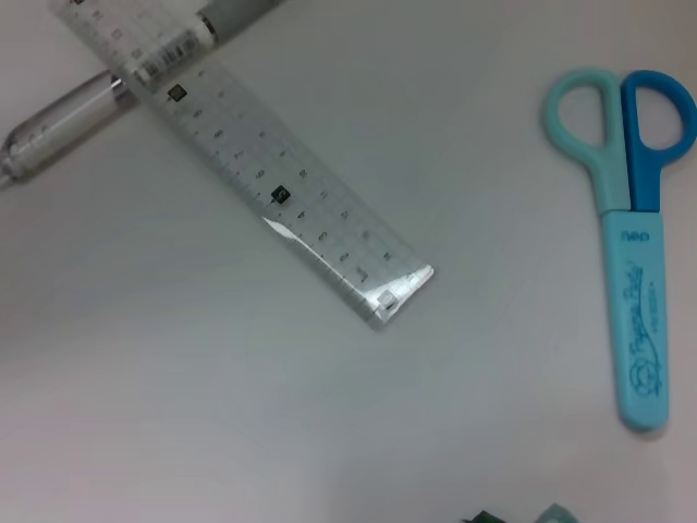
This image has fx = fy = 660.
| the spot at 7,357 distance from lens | 20.4 centimeters |
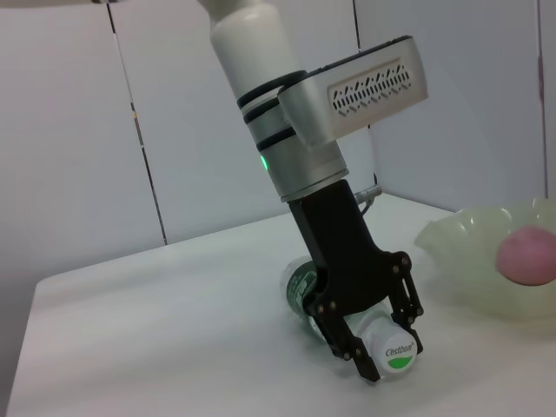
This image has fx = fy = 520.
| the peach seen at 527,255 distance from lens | 50.1 centimeters |
